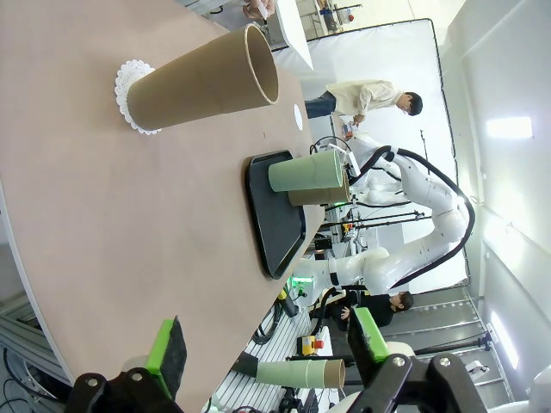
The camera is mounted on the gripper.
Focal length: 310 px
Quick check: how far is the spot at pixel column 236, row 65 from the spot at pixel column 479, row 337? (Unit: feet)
about 14.4 feet
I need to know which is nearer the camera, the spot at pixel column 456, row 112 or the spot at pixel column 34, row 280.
the spot at pixel column 34, row 280
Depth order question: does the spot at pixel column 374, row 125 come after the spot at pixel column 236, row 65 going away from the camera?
yes
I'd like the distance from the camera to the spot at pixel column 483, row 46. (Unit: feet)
about 8.6 feet
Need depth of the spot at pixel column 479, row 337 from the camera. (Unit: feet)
about 10.5 feet
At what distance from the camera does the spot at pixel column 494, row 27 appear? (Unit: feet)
about 7.2 feet
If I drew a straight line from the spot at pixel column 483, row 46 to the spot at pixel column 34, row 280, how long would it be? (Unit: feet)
about 13.2 feet
